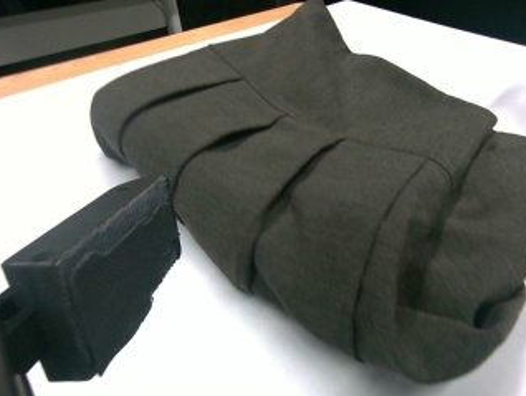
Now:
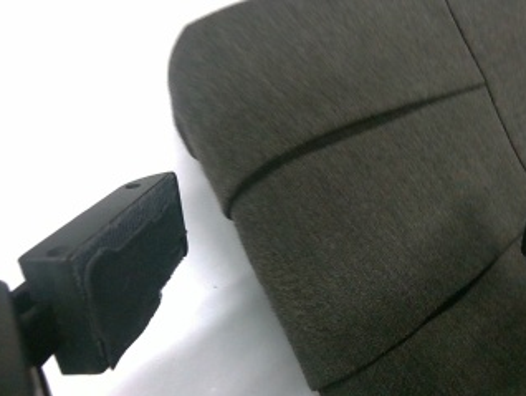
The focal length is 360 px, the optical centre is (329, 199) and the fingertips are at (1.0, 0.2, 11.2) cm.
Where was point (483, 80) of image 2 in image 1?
[241, 77]
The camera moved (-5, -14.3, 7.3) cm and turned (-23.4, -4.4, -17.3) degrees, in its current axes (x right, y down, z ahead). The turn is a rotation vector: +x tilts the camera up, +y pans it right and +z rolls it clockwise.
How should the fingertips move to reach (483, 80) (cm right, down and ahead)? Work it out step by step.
In image 1: (241, 77)
Lens distortion: small
With the camera's turn undone = (241, 77) rotated by (23.4, 4.4, 17.3) degrees = (326, -146)
Parallax in y = -146 - 80 = -226 px
Pixels from centre = -146 - 199 = -345 px
Depth = (focal length * move down - pixels from centre * move ahead) / parallax = (360 * (-14.3) - (-345) * 7.3) / (-226) = (-5148 - (-2518.5)) / (-226) = -2629.5 / (-226) = 11.6 cm
Right of the camera = (x - centre x) * depth / focal length = (483 - 329) * 11.6 / 360 = 5.0 cm
Down from the camera = (y - centre y) * depth / focal length = (80 - 199) * 11.6 / 360 = -3.8 cm
From the fingertips = (right, down, depth) - fingertips = (5.0, -3.8, 11.6) - (1.0, 0.2, 11.2) = (4.0, -4.0, 0.4) cm
Would closing now pinch that exact spot? no
